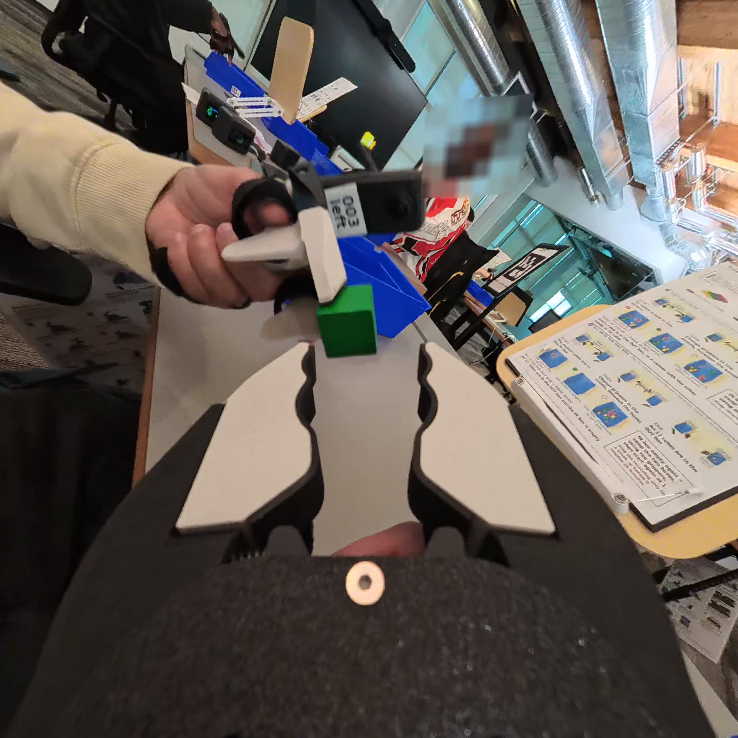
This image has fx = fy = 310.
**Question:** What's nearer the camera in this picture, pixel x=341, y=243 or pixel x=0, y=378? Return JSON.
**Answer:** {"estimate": "pixel x=0, y=378"}

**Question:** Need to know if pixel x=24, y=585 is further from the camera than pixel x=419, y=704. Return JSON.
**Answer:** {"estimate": true}

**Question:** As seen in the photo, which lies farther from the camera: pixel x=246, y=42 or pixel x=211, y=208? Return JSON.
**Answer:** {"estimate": "pixel x=246, y=42"}

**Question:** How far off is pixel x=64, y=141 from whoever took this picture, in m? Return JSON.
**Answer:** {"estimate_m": 0.21}

